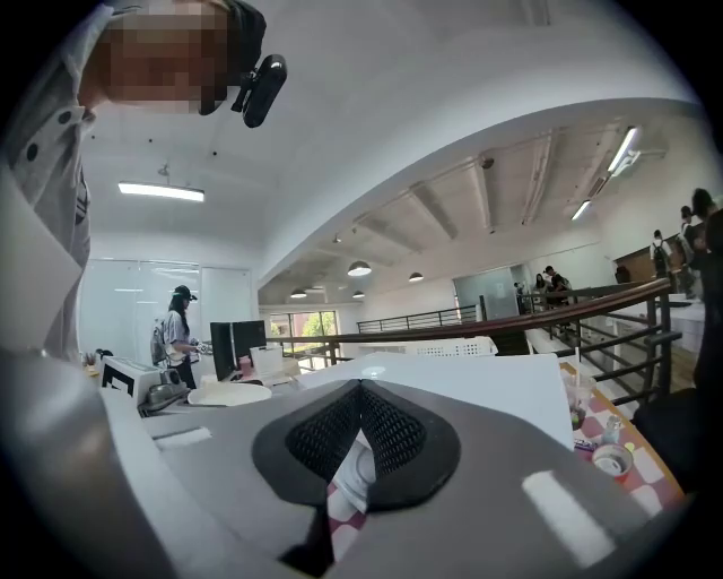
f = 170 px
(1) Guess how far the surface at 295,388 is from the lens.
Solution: about 0.333 metres
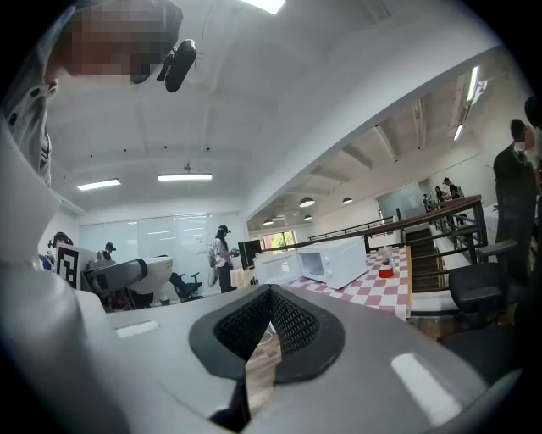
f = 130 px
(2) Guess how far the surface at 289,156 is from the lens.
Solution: about 2.241 metres
